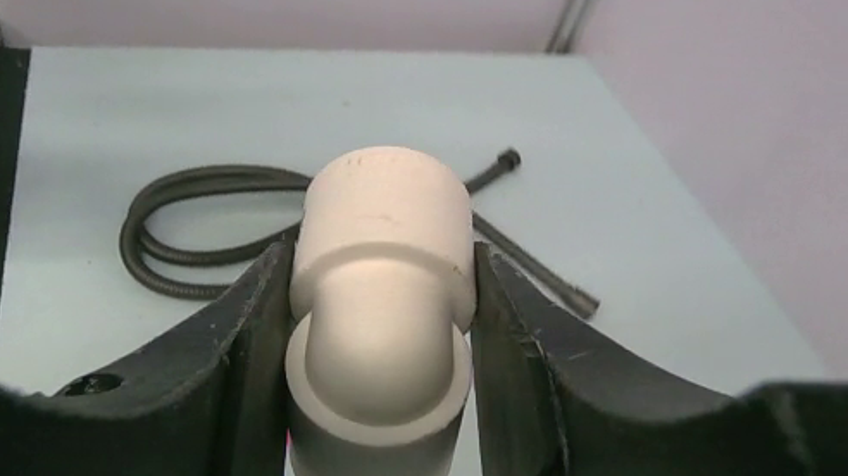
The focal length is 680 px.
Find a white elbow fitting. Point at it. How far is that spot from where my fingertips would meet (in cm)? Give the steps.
Where the fingertips would meet: pixel (384, 258), depth ≈ 14.9 cm
White elbow fitting: pixel (385, 254), depth ≈ 12.5 cm
Forward = object depth − fingertip depth = 12.5 − 14.9 = -2.4 cm
Right of the fingertips ≈ 0.0 cm
Down from the fingertips ≈ -0.3 cm
Total distance = √(forward² + right² + down²) = √((-2.4)² + 0.0² + (-0.3)²) = 2.4 cm
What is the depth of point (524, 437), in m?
0.095
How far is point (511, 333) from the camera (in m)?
0.104
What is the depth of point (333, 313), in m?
0.120
